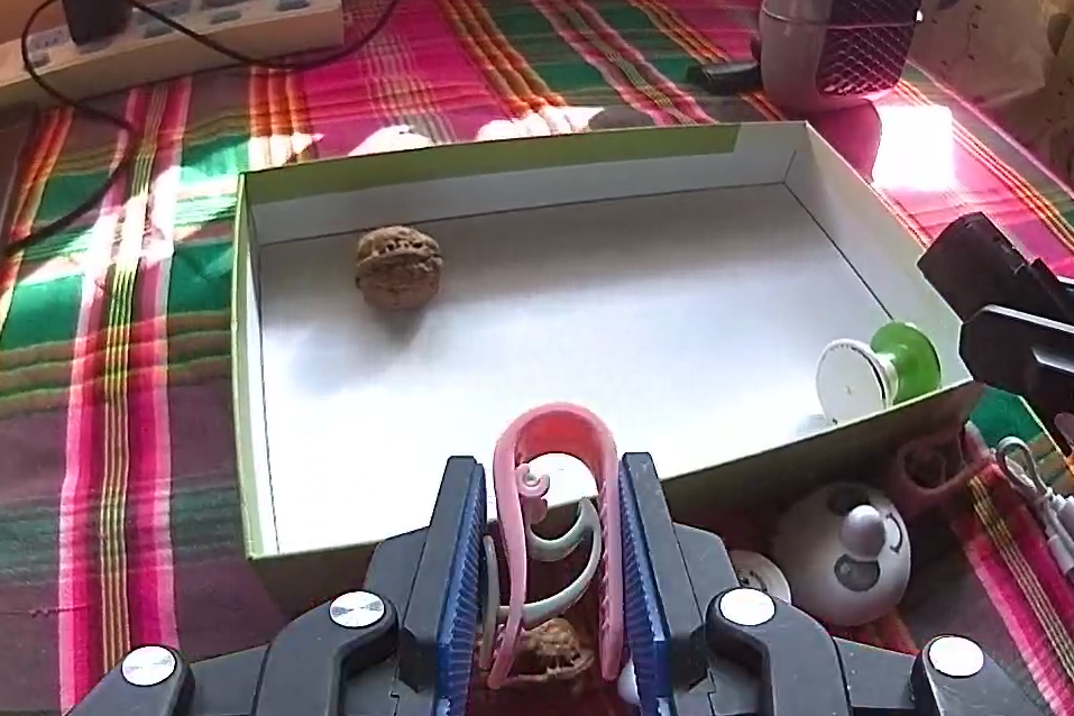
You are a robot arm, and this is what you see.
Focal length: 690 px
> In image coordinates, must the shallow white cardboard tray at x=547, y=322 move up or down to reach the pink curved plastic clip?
Down
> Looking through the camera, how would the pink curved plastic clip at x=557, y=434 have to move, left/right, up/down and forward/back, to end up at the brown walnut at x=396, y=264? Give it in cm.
Left by 5.0 cm, up by 3.5 cm and forward by 10.2 cm
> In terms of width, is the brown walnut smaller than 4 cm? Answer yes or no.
Yes
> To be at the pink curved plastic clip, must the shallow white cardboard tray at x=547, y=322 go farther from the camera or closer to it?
Closer
